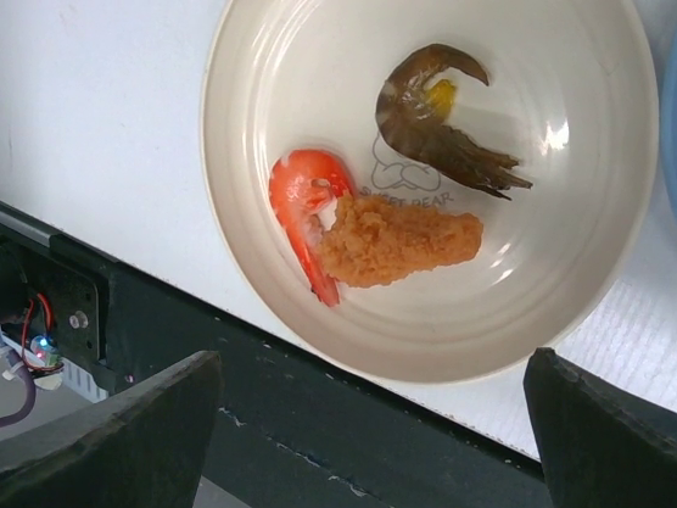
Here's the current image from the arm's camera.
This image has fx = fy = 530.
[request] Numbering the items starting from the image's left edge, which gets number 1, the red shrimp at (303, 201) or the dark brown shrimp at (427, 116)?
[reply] the red shrimp
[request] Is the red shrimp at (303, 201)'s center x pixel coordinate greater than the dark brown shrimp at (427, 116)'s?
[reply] no
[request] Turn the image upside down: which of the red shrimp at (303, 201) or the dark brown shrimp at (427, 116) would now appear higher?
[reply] the red shrimp
